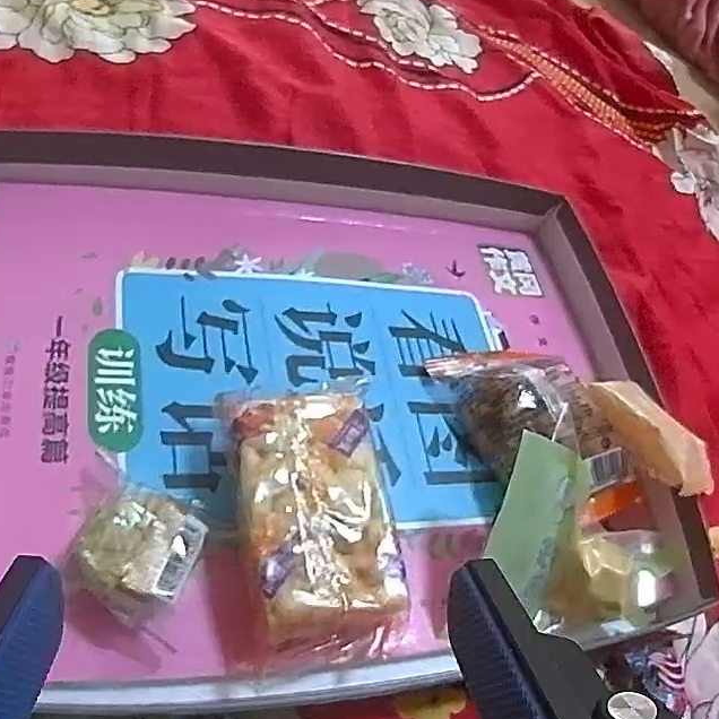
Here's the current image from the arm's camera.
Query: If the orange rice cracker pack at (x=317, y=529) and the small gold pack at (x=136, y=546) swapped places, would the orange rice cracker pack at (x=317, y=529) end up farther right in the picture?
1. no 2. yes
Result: 1. no
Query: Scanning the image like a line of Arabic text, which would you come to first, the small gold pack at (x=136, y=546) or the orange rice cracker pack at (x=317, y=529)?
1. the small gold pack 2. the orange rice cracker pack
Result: 2. the orange rice cracker pack
